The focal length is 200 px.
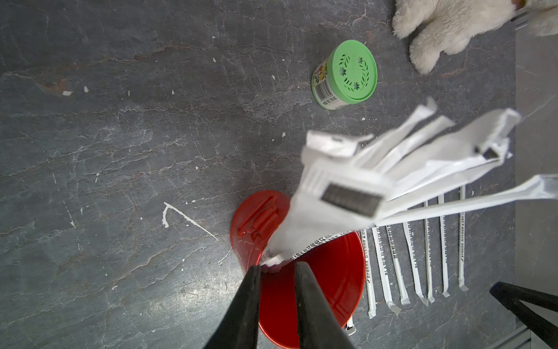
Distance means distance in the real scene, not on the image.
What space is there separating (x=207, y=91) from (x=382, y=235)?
1.057ft

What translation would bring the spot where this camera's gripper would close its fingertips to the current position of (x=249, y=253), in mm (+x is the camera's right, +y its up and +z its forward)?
(-21, -8, 45)

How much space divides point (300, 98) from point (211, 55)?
0.117 metres

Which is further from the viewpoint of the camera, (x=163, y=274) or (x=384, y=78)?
(x=384, y=78)

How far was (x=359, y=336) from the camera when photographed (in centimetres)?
29.9

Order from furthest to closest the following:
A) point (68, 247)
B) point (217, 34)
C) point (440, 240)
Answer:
point (440, 240) → point (217, 34) → point (68, 247)

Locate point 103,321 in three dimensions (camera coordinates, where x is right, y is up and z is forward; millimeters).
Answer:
(-168, -139, 187)

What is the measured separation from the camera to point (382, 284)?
12.42 inches

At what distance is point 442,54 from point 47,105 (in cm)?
57.8

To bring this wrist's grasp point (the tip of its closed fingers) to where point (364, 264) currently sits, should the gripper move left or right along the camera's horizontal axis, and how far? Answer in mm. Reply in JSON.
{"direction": "right", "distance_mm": 68}

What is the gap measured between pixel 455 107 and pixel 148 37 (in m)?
0.520

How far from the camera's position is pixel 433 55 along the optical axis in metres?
0.316

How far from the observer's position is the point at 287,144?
0.840 ft

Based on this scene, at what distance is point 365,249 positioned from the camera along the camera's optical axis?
0.984ft

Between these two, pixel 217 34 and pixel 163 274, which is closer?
pixel 163 274

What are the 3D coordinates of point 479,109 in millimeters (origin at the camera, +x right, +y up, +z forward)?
(434, 115, 420)

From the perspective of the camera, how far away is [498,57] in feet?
1.478

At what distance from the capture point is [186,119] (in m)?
0.213

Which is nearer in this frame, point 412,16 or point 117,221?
point 117,221

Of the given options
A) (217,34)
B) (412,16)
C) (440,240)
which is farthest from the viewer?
(440,240)

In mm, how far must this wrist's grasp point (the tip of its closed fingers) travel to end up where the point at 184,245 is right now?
158

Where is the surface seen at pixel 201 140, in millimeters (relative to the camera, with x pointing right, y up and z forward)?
(-86, 28, 219)

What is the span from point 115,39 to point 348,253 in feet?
0.950

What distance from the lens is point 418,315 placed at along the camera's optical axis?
13.71 inches

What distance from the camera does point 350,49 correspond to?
0.758 ft

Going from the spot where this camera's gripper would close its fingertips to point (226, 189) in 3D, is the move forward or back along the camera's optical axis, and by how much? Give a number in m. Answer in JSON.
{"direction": "forward", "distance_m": 0.133}

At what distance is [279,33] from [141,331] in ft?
1.153
